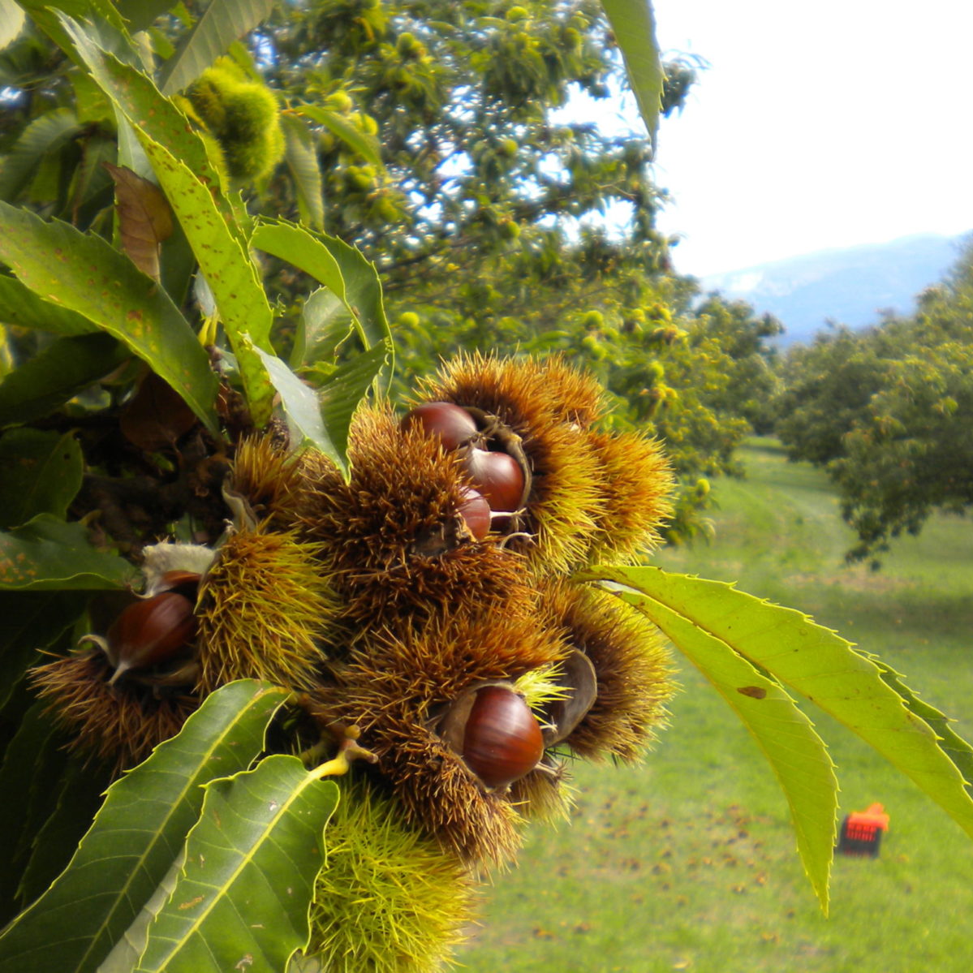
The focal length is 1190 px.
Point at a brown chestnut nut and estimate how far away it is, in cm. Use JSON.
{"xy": [495, 735], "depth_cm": 36.1}
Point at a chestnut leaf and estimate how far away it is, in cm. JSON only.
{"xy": [842, 698], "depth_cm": 35.2}
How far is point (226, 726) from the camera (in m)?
0.310
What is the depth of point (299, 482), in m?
0.374
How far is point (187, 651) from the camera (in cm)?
34.9
